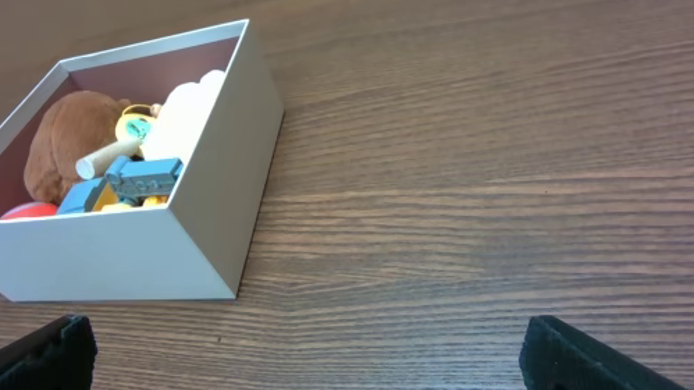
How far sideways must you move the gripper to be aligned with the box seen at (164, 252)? left: 7.8 cm
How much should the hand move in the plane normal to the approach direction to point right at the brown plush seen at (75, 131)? left: 17.2 cm, down: 3.8 cm
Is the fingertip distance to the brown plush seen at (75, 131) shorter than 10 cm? nope
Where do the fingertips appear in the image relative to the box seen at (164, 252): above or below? below
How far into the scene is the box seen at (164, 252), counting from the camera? 25.4 cm
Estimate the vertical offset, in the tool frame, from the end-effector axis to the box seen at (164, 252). down: 7.3 cm
